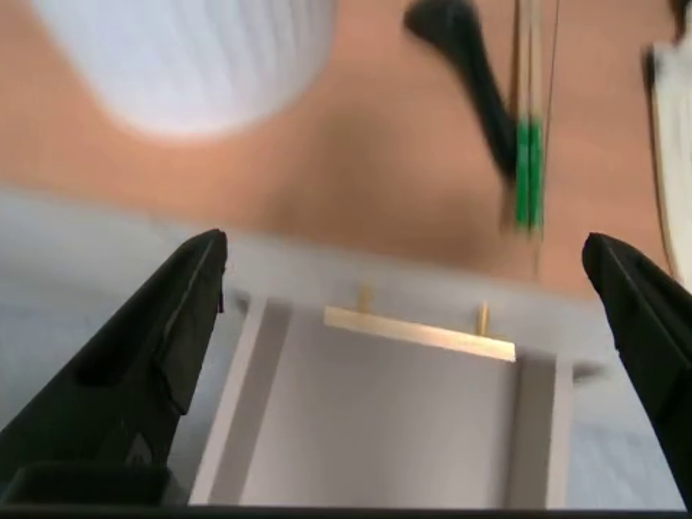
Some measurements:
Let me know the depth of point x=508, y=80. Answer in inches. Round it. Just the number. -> 12
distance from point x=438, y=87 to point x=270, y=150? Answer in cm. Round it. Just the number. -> 12
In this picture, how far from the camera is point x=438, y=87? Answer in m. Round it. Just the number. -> 0.31
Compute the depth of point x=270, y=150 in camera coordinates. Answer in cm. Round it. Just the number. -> 29
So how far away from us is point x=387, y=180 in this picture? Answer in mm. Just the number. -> 281
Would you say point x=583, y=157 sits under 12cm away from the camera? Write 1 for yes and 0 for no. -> 0
